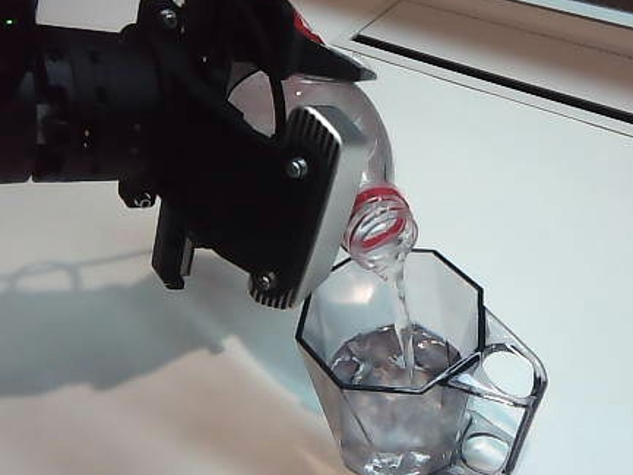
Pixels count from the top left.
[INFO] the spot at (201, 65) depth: 26.5 centimeters
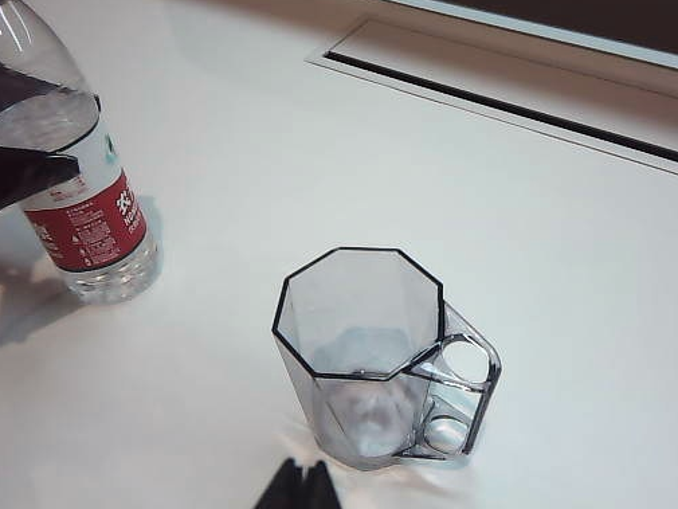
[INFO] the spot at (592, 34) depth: 60.3 centimeters
